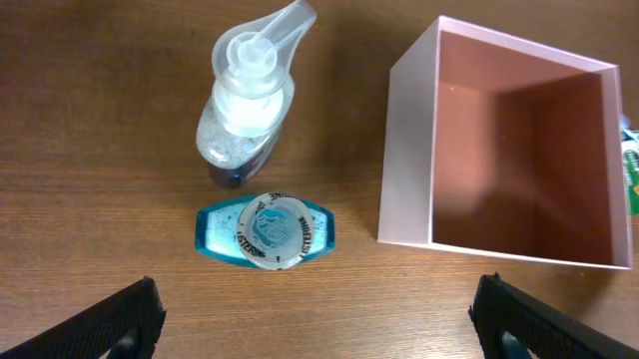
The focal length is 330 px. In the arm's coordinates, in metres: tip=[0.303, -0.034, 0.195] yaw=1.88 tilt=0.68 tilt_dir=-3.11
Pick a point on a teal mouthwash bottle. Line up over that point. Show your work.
Teal mouthwash bottle: at (266, 231)
Spot straight below the gripper: (270, 261)
Offset right in the image: about -0.014 m
Offset up in the image: about 0.020 m
Image right, in the arm's axes = (cos(yaw), sin(yaw)) = (cos(1.88), sin(1.88)) = (-0.304, 0.953)
Image up, in the arm's axes = (-sin(yaw), cos(yaw)) = (-0.953, -0.304)
Move = offset right * image right + offset up * image up = -0.014 * (-0.304, 0.953) + 0.020 * (-0.953, -0.304) = (-0.015, -0.019) m
New position = tip + move = (0.303, -0.034) + (-0.015, -0.019) = (0.288, -0.053) m
Distance to move = sqrt((-0.015)^2 + (-0.019)^2) = 0.024 m
Already lined up (within 0.02 m)? 0.024 >= 0.02, so no
